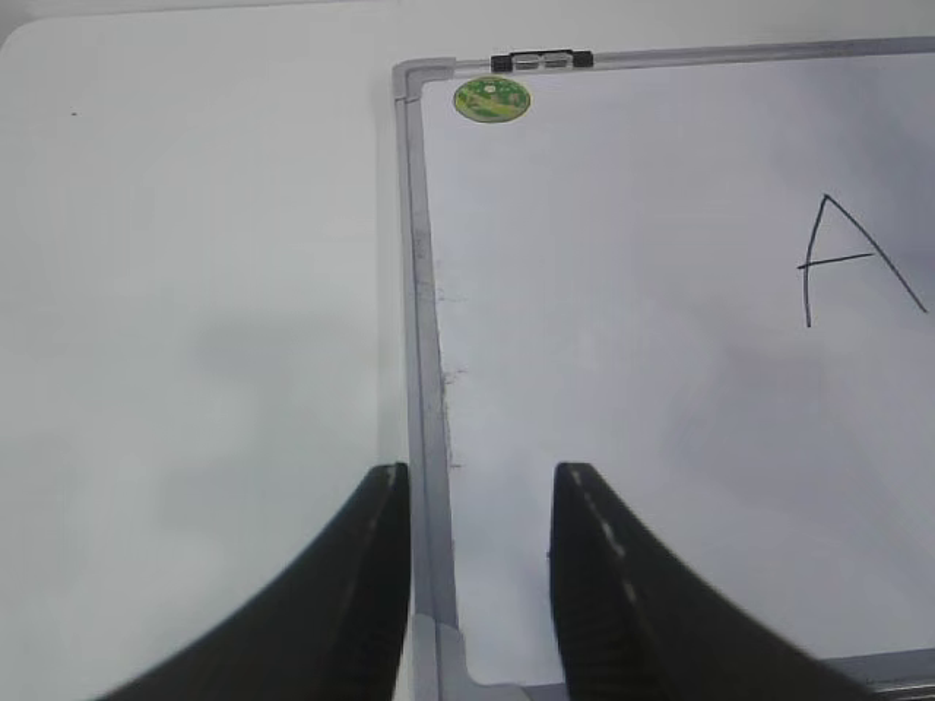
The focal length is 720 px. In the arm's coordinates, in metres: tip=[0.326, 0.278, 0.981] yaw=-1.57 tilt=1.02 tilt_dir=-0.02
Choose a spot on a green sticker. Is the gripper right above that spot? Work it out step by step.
Green sticker: at (494, 101)
Going straight down, the gripper lands: below the picture
Gap right in the picture ≈ 0.021 m
Gap up in the picture ≈ 0.400 m
Picture right, in the arm's axes = (cos(yaw), sin(yaw)) = (cos(-1.57), sin(-1.57)) = (0.001, -1.000)
Picture up, in the arm's axes = (-sin(yaw), cos(yaw)) = (1.000, 0.001)
Move = gap right × picture right + gap up × picture up = 0.021 × (0.001, -1.000) + 0.400 × (1.000, 0.001) = (0.400, -0.021) m
Target = tip + move = (0.326, 0.278) + (0.400, -0.021) = (0.726, 0.257) m
Distance to move = √(0.400² + (-0.021)²) = 0.401 m
Lined up (within 0.02 m)? 0.401 ≥ 0.02, so no
